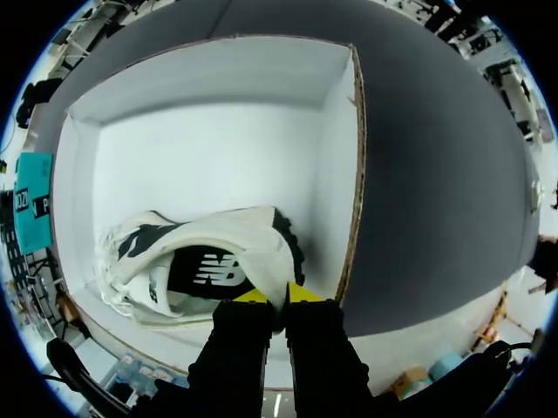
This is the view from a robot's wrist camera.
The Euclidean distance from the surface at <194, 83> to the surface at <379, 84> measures 236 mm.
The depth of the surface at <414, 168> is 192 mm.
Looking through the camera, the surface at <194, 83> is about 142 mm away.
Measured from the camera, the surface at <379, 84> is 181 mm away.
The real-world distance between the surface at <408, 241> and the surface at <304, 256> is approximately 146 mm.
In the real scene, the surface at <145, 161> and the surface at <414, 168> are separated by 361 mm, point to point.
